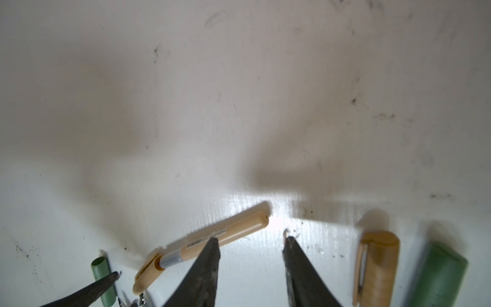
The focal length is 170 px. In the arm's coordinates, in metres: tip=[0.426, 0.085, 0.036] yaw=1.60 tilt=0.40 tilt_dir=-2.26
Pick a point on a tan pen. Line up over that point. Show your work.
Tan pen: at (231, 229)
Going straight down, the gripper lands at: (259, 223)
Offset right in the picture ≈ -0.022 m
Offset up in the picture ≈ -0.010 m
Picture right, in the arm's axes = (cos(yaw), sin(yaw)) = (cos(1.60), sin(1.60)) = (-0.029, 1.000)
Picture up, in the arm's axes = (-sin(yaw), cos(yaw)) = (-1.000, -0.029)
Move = offset right × picture right + offset up × picture up = -0.022 × (-0.029, 1.000) + (-0.010) × (-1.000, -0.029) = (0.011, -0.022) m
New position = tip + move = (0.426, 0.085) + (0.011, -0.022) = (0.437, 0.063) m
Distance to move = √(0.011² + (-0.022)²) = 0.025 m
Lined up to begin with (within 0.02 m)? 0.025 ≥ 0.02, so no
